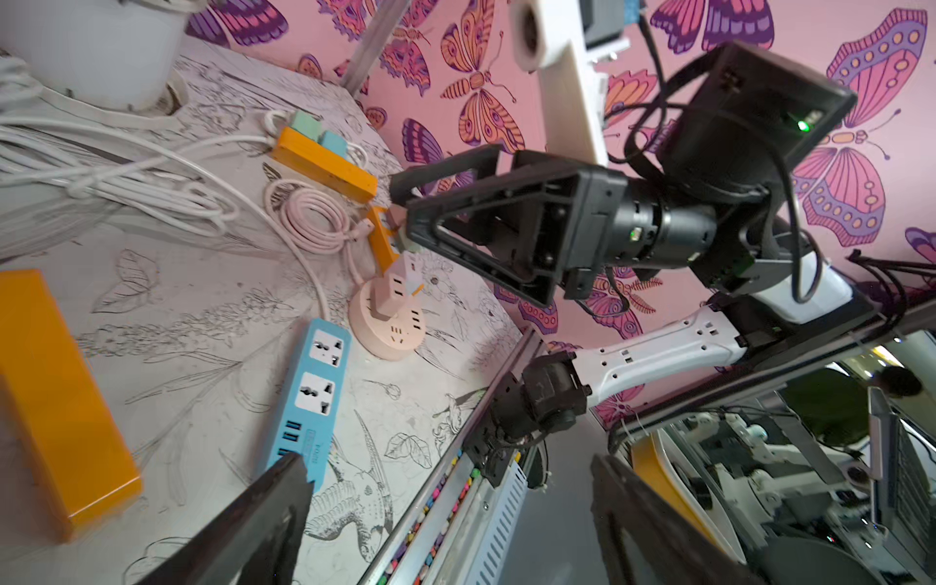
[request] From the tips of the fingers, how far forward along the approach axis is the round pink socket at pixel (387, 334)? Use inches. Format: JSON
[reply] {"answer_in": 11.1}
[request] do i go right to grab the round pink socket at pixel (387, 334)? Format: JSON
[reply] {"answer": false}
